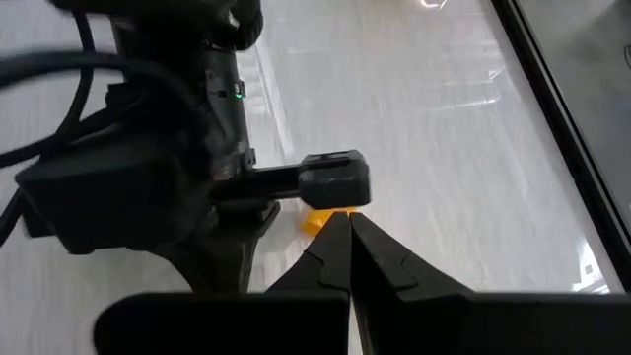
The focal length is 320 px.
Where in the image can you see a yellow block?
[317, 219]

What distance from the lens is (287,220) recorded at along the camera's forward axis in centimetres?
26.0

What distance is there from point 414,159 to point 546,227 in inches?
6.19

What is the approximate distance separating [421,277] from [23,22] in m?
0.35

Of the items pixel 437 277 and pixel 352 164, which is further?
pixel 352 164

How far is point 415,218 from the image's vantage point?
0.950 ft

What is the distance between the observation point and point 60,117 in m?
0.24

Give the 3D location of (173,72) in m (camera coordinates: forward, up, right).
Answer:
(0.127, 0.042, -0.056)

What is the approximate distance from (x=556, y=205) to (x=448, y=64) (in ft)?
0.63

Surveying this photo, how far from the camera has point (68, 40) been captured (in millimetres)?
261

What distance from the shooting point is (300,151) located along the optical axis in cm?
28.2

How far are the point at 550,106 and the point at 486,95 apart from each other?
0.268 ft

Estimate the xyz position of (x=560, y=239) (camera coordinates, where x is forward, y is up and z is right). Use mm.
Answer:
(323, -63, 253)

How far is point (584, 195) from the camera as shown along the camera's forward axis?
0.35 meters

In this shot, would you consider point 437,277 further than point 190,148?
No

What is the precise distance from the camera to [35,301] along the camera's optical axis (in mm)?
202

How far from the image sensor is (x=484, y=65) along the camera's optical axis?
0.38 m
